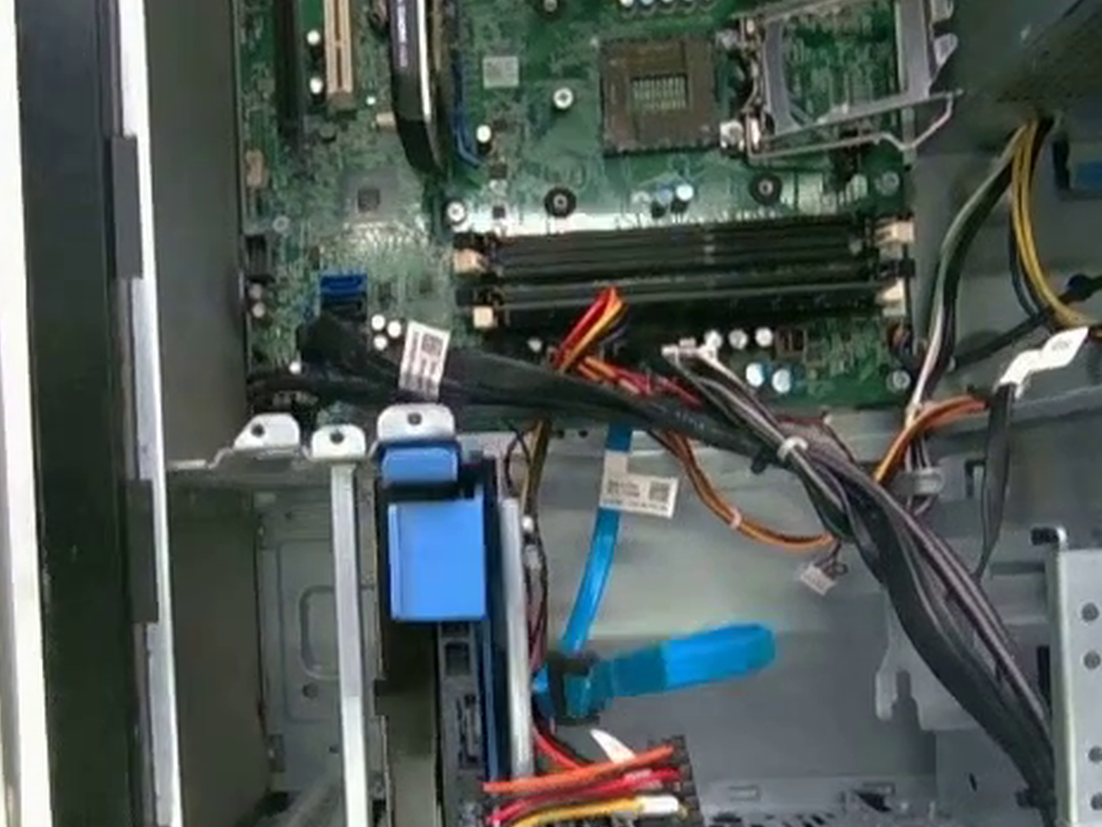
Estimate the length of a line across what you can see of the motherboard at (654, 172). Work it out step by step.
Physical span ≈ 24.4 cm
Edges: (242, 172), (906, 172)
Span in the image = 906 - 242 = 664 px
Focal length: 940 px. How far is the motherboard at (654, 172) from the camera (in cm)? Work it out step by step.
Depth = focal length * physical span / span in the image = 940 * 24.4 / 664 = 34.5 cm
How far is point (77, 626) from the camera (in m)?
0.201
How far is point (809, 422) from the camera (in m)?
0.344
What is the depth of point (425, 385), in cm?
28.3
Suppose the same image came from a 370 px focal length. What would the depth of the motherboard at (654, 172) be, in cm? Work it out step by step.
Depth = focal length * physical span / span in the image = 370 * 24.4 / 664 = 13.6 cm
